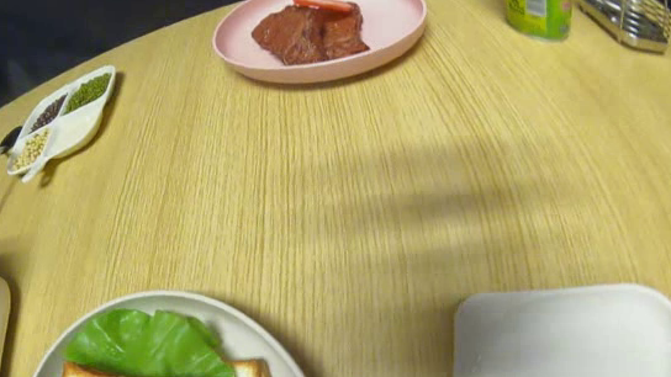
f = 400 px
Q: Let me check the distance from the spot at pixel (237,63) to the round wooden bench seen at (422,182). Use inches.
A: 7.6
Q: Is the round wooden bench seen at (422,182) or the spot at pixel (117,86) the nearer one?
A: round wooden bench seen at (422,182)
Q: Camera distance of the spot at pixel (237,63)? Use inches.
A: 12.8
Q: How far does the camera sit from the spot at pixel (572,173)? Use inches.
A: 8.8
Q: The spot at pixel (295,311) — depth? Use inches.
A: 8.3
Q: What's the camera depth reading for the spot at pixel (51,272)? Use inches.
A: 10.6
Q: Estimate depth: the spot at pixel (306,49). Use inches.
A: 12.3
